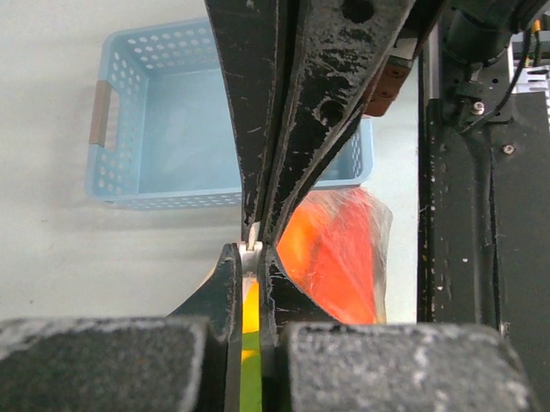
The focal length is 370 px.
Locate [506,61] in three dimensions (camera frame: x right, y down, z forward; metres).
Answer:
(0.257, -0.161, 0.419)

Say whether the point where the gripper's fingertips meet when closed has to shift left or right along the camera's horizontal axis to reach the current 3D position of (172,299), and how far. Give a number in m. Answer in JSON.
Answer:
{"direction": "left", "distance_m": 0.111}

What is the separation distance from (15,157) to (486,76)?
0.623 metres

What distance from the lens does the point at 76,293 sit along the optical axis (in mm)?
443

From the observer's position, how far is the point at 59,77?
54.1 centimetres

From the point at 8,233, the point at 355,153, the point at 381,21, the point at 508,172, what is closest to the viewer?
the point at 381,21

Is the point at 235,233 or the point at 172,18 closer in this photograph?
the point at 235,233

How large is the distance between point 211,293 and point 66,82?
1.877ft

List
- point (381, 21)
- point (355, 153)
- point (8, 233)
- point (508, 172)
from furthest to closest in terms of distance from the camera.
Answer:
point (8, 233)
point (508, 172)
point (355, 153)
point (381, 21)

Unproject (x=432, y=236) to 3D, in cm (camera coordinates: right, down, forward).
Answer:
(16.4, 3.2, 39.2)

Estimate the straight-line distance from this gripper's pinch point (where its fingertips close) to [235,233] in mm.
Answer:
285

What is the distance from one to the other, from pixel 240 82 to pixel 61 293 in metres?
0.445

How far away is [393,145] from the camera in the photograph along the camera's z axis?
0.430 meters

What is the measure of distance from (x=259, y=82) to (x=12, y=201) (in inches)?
20.86

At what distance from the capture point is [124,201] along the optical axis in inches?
15.59

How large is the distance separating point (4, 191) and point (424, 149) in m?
0.560

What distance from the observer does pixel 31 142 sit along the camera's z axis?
0.518m

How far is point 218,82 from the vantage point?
0.486 meters

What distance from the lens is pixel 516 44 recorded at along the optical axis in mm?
428

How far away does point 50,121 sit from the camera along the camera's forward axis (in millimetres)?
522

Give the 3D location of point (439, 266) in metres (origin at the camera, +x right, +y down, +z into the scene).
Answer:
(0.167, 0.062, 0.383)

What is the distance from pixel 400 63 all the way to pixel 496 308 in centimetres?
32.6

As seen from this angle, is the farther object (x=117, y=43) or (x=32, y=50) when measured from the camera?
(x=32, y=50)

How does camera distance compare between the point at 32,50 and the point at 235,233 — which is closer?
the point at 235,233

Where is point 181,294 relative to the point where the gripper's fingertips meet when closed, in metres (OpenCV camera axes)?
(-0.100, 0.083, 0.273)

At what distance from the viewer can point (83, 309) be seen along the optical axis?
1.430 ft

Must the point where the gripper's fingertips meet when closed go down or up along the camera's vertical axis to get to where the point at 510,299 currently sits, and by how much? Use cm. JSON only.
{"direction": "down", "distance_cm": 7.1}
